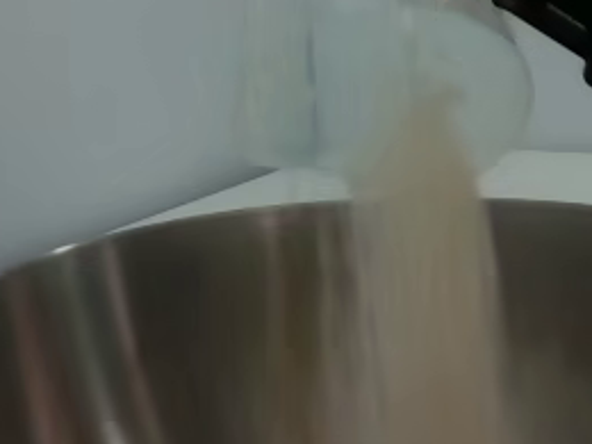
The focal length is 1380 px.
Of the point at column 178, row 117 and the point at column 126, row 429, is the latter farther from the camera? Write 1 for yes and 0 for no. 0
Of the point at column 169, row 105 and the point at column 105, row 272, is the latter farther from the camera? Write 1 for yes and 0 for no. 0
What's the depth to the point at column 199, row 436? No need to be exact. 388 mm.
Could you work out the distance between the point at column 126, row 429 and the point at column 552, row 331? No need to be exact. 116 mm.
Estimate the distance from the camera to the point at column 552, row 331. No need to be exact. 383 mm.
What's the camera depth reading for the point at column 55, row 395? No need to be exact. 361 mm.
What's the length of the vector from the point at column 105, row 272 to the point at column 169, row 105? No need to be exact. 480 mm.
